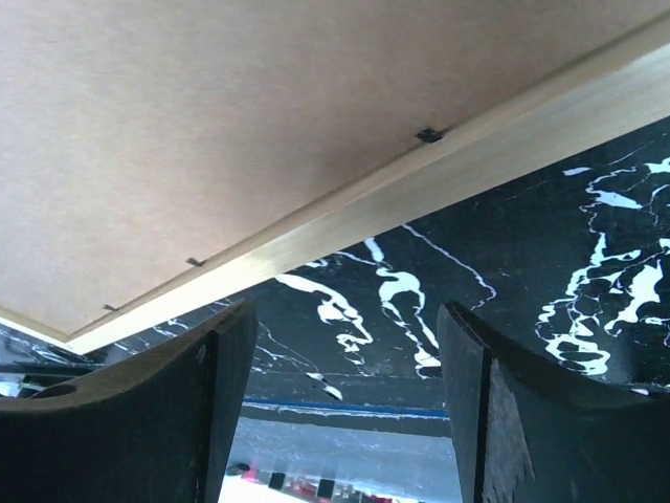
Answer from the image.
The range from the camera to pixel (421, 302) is 19.1 centimeters.
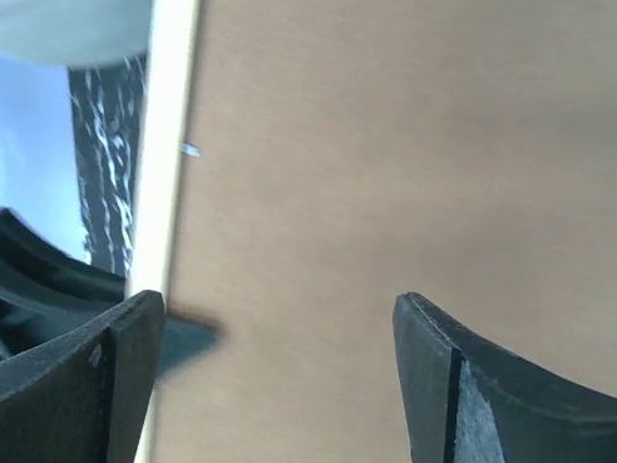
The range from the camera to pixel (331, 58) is 23.8 centimeters.
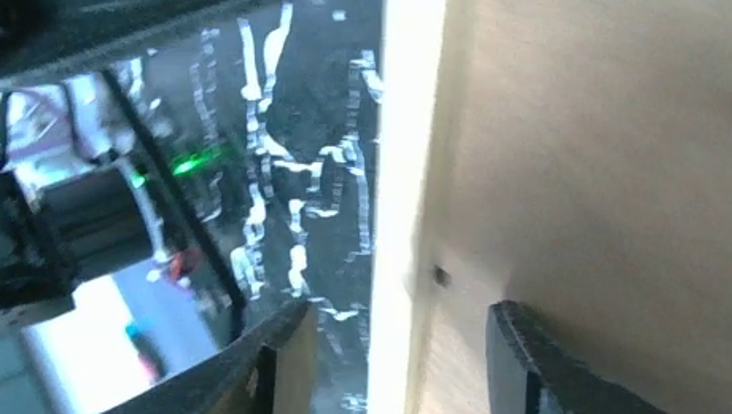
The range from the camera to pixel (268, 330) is 12.5 centimeters.
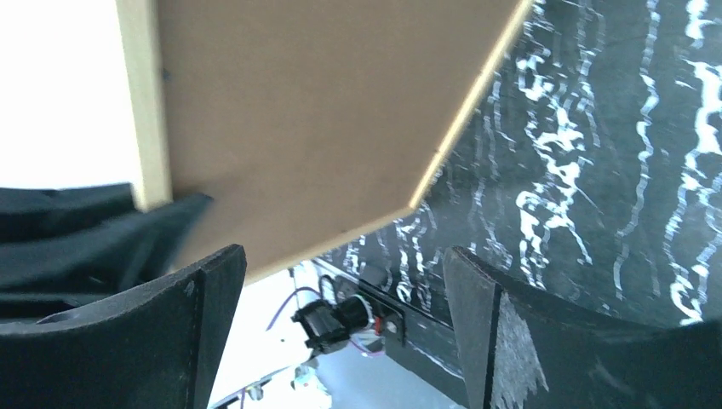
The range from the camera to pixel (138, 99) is 17.3 centimeters.
